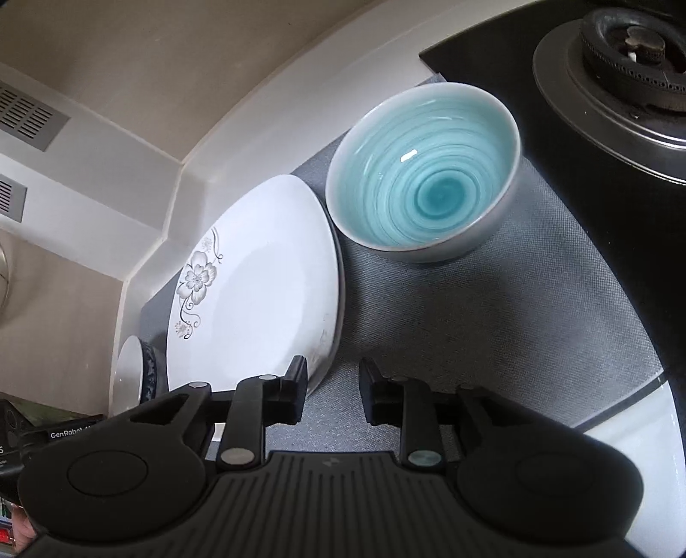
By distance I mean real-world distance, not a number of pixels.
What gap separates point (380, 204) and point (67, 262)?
45.8cm

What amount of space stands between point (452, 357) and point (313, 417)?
102 millimetres

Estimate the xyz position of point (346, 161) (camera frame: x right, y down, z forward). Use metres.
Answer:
(0.005, -0.086, 0.198)

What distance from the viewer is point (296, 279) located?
0.776 feet

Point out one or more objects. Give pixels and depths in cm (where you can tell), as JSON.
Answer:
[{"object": "white counter", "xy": [240, 142], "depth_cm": 40.3}, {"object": "grey mat", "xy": [493, 322], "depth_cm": 15.4}, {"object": "gas burner", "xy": [635, 47]}]

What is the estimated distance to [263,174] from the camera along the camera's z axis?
35.0cm

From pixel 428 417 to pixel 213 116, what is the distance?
0.45 m

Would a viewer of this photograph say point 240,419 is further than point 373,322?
No

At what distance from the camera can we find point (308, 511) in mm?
43

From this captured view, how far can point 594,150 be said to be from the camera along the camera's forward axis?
0.446 feet

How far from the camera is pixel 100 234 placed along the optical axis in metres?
0.34

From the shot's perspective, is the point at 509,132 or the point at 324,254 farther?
the point at 324,254

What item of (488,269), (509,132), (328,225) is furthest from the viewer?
(328,225)

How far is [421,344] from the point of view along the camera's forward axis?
0.18m

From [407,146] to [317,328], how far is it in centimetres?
13.6

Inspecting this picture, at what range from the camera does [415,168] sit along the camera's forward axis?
8.02 inches

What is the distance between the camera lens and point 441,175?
0.647 ft

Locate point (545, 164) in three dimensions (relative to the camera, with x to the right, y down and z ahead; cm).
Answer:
(12.8, -7.8, 15.6)
